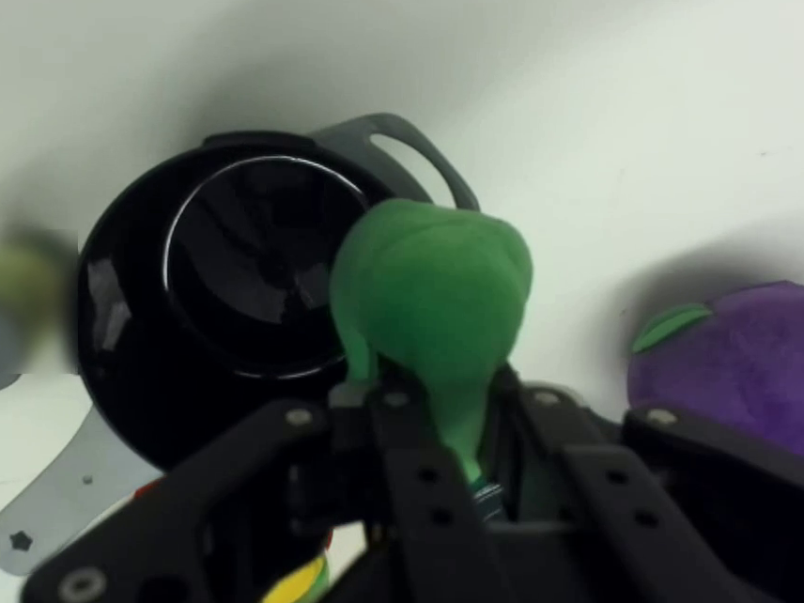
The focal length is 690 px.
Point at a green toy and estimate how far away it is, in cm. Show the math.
Pixel: (434, 289)
Opposite edges: (333, 319), (506, 359)
Apparent size = √((506 − 333)² + (359 − 319)²) = 178 px
Actual size ≈ 4.2 cm
Distance from the camera = focal length × actual size / apparent size = 690 × 4.2 / 178 = 16.3 cm
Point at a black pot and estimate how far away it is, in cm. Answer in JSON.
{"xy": [250, 289], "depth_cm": 28.6}
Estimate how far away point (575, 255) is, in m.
0.279
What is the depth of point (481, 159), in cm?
26.8
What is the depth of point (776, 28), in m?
0.242
